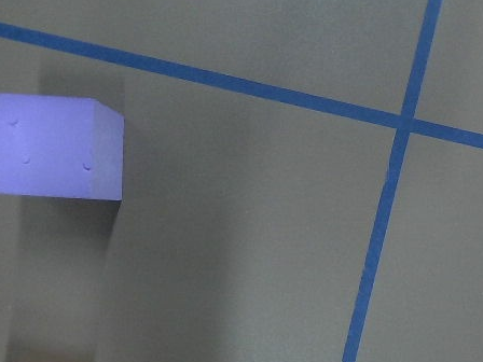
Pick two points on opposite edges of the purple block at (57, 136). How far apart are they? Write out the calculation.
True size: about 6.0 cm
Edges: (54, 197), (59, 97)
Apparent size = sqrt((59 - 54)^2 + (197 - 97)^2) = 100 px
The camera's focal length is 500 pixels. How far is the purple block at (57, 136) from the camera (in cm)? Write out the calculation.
Distance = focal length * true size / apparent size = 500 * 6.0 / 100 = 30.0 cm
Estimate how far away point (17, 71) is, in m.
0.35
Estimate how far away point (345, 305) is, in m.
0.37
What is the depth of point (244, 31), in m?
0.36
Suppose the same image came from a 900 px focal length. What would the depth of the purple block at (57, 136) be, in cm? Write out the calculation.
Distance = focal length * true size / apparent size = 900 * 6.0 / 100 = 54.0 cm
